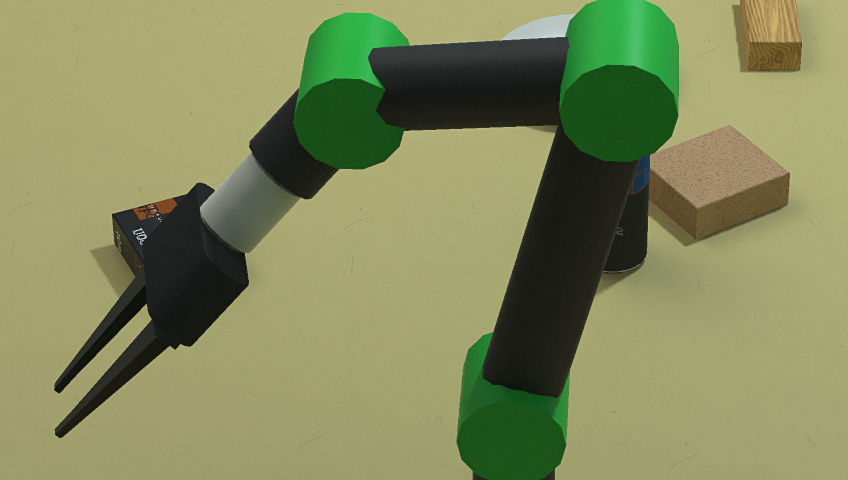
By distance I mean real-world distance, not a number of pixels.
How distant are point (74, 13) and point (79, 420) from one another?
2.484 feet

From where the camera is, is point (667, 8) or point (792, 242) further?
point (667, 8)

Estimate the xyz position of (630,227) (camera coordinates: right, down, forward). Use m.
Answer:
(0.154, -0.009, 2.404)

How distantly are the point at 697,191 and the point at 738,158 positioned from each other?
2.18 inches

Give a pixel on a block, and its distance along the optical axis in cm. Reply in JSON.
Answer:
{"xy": [771, 34], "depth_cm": 264.2}

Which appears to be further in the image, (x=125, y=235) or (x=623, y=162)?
(x=125, y=235)

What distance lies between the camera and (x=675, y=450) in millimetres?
2264

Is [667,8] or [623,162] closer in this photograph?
[623,162]

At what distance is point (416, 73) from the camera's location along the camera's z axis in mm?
1959

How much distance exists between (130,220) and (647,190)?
39.1cm

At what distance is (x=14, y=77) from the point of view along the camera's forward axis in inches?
104.62

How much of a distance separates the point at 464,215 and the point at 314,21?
1.004 feet

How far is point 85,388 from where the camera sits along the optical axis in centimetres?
232.9

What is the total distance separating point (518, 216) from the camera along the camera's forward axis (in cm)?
249.1

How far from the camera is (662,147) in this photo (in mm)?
2563

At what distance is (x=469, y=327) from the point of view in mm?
2380

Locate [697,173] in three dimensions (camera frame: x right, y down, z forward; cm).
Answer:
(21.0, -5.1, 248.1)

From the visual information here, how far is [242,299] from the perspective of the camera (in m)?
2.412
